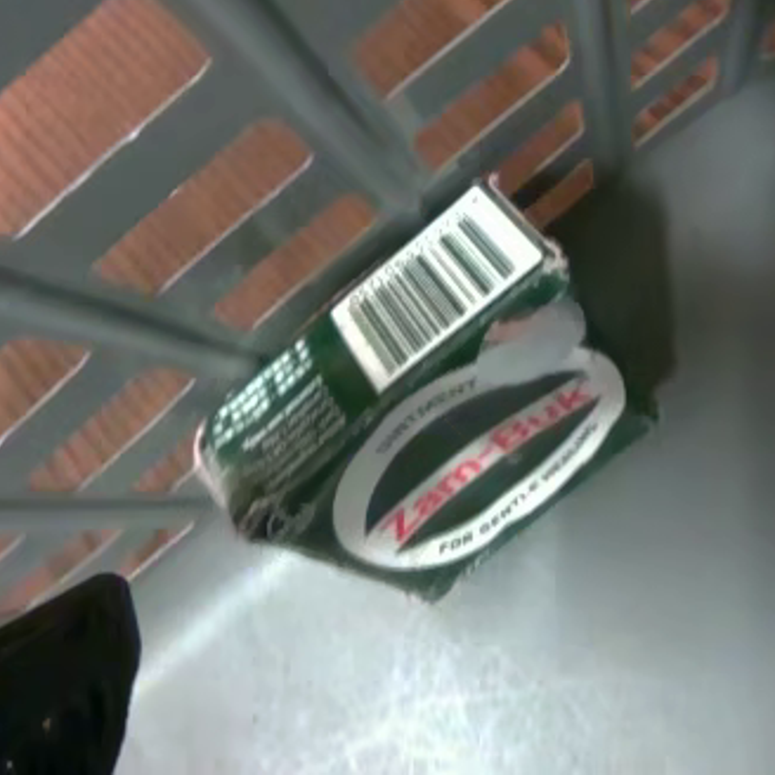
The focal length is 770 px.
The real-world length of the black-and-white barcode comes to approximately 1.2 in.
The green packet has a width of 2.3 in.
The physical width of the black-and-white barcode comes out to 0.5 in.
